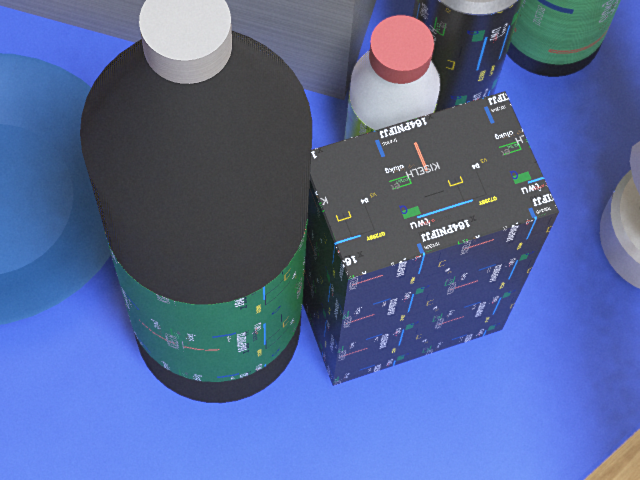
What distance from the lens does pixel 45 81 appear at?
0.78 m

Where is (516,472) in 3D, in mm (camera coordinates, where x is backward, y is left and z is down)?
(-726, -101, 119)

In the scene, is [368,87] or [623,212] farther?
[623,212]

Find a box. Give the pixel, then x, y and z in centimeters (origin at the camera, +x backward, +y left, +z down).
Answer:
[421, 235], at (-59.8, -4.3, -0.2)

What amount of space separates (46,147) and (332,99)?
6.39 inches

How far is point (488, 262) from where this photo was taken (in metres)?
0.64

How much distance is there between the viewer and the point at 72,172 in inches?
30.55

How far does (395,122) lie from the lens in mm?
698

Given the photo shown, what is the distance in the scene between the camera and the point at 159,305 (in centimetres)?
60.5

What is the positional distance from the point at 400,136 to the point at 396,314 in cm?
9.2

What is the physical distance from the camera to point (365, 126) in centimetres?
71.3

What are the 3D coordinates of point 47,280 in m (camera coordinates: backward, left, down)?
(-0.743, 0.143, 0.021)

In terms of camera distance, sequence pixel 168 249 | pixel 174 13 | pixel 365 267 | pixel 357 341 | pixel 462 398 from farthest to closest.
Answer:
1. pixel 462 398
2. pixel 357 341
3. pixel 365 267
4. pixel 168 249
5. pixel 174 13

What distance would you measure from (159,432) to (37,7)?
258 mm

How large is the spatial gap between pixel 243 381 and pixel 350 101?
151 mm

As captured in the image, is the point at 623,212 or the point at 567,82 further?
the point at 567,82

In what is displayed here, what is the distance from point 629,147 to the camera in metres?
0.80

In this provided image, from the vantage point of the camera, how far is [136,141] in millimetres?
500
